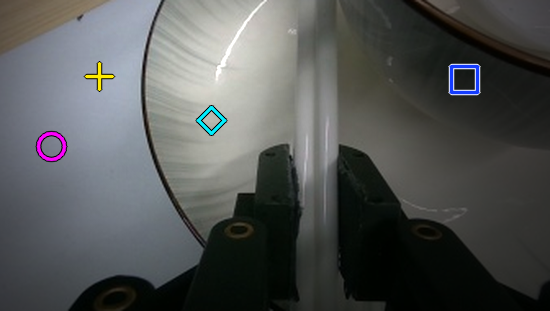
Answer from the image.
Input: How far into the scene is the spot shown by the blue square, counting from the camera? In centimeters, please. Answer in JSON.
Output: {"result_cm": 6.8}
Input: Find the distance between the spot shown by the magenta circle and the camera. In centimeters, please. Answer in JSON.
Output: {"result_cm": 14.8}
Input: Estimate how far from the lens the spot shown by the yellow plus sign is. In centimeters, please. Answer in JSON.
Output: {"result_cm": 15.7}
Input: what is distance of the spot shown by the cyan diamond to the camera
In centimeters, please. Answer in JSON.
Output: {"result_cm": 12.8}
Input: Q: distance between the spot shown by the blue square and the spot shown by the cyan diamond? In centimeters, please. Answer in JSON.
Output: {"result_cm": 8.4}
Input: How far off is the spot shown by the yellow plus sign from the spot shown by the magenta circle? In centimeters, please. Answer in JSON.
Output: {"result_cm": 3.6}
